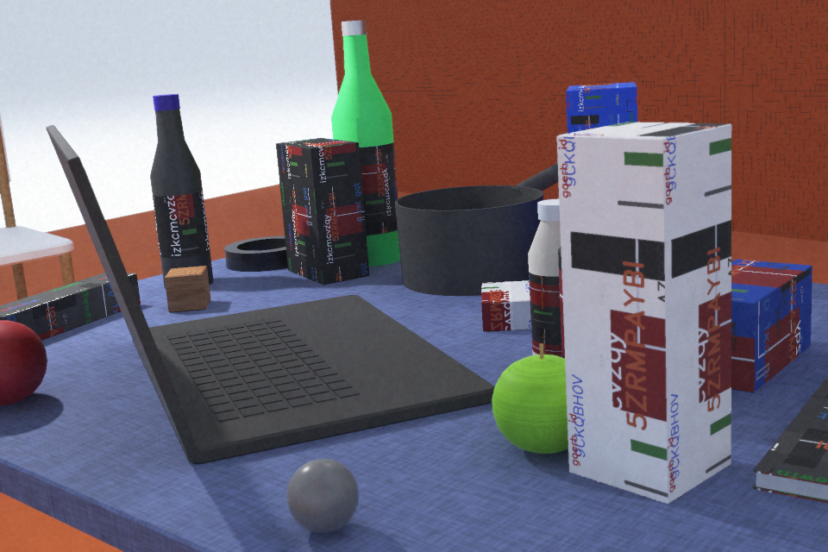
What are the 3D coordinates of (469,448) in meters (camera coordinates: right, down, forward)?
(0.039, 0.120, 0.719)

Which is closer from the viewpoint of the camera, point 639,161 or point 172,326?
point 639,161

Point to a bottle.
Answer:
[374,141]

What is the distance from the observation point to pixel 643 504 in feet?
2.031

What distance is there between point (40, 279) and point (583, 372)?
160.41 inches

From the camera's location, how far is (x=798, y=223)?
409.9 centimetres

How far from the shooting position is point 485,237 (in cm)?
110.9

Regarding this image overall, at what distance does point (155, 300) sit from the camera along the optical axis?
3.951 feet

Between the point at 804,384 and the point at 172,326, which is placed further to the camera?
the point at 172,326

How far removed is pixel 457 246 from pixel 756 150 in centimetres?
337.6

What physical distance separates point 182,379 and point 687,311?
45.2 centimetres

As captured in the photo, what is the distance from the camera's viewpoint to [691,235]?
59.7 centimetres

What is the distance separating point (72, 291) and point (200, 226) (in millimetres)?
187

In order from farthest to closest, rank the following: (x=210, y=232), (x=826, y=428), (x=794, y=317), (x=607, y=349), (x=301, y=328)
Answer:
(x=210, y=232) > (x=301, y=328) > (x=794, y=317) > (x=826, y=428) > (x=607, y=349)

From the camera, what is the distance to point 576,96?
1.045 meters

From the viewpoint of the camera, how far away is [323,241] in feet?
3.970

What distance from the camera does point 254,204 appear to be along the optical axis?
5.941m

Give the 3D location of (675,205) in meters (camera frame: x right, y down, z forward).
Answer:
(0.147, -0.040, 0.582)
